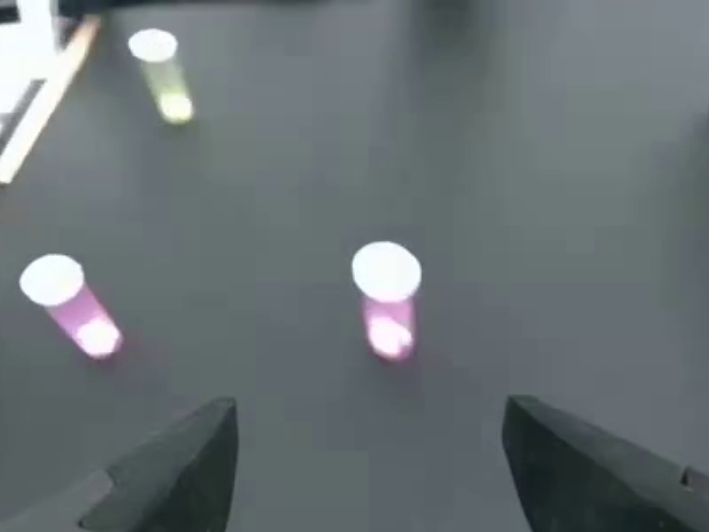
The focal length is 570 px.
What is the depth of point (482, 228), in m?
0.337
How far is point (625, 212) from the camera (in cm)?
32.8
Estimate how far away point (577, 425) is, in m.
0.089
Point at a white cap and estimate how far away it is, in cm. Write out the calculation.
Pixel: (385, 265)
Opposite edges: (353, 272), (420, 272)
Size in the image = 420 - 353 = 67 px
Real size ~ 3.0 cm
Depth = focal length * real size / size in the image = 570 * 3.0 / 67 = 25.5 cm
